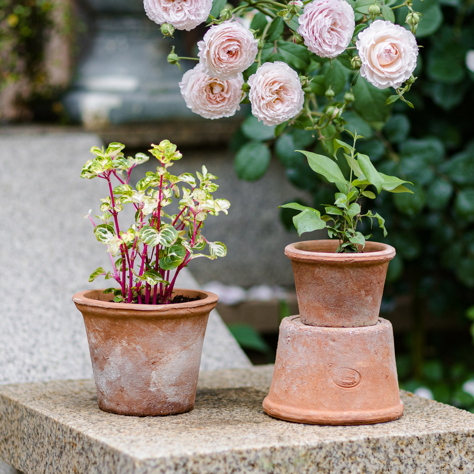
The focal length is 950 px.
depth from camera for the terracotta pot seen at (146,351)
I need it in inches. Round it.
46

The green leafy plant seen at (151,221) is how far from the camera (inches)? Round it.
48

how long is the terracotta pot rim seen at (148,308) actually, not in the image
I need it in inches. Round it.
7

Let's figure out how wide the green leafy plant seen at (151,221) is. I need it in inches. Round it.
7

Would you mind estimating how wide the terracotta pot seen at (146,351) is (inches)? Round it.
7

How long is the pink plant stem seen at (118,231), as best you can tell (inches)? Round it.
6

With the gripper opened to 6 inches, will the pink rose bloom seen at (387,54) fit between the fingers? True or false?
true

